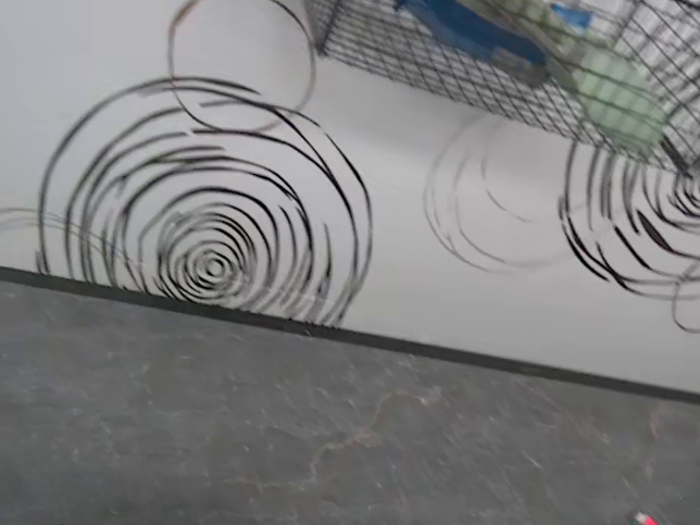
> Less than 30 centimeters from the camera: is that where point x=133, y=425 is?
Nope
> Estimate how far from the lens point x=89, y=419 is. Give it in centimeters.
About 54 centimeters
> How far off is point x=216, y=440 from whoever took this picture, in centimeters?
About 57 centimeters
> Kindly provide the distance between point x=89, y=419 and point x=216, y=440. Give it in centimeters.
About 10 centimeters
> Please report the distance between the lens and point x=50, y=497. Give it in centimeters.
About 48 centimeters
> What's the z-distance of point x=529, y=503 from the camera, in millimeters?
About 649 millimeters
